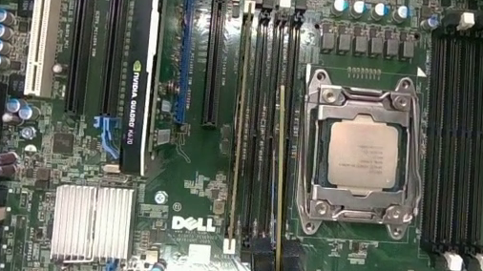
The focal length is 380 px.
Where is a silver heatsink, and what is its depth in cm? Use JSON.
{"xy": [94, 223], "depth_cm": 21.9}
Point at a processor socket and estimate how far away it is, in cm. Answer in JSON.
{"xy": [361, 154], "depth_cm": 23.3}
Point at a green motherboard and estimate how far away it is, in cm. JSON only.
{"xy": [187, 193], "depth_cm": 23.3}
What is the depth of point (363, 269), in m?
0.24
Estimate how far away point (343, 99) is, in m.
0.24
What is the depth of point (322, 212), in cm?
23.2
